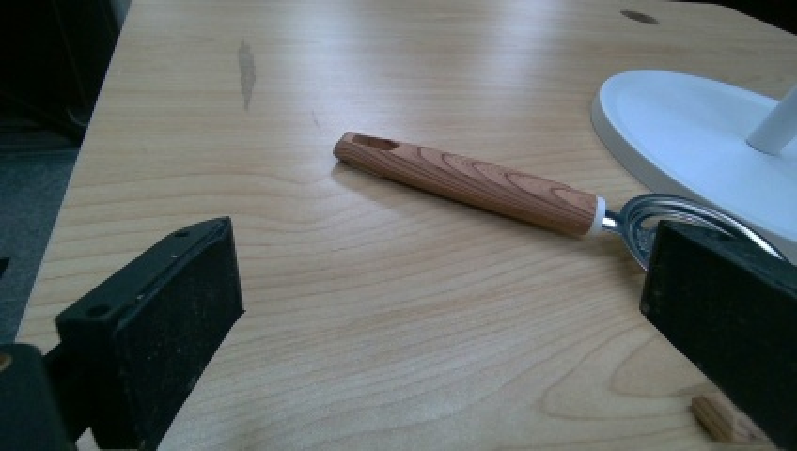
### The wooden handle near x=532, y=200: how wide (m)? Tell me briefly.
About 0.019 metres, judging by the image.

### Give the true size of the wooden handle near x=532, y=200 along its longest axis. [m] Tell me briefly.
I make the wooden handle near x=532, y=200 about 0.117 metres.

### Depth estimate for the wooden handle near x=532, y=200, please. [m] Tell me briefly.
It's about 0.171 metres away.

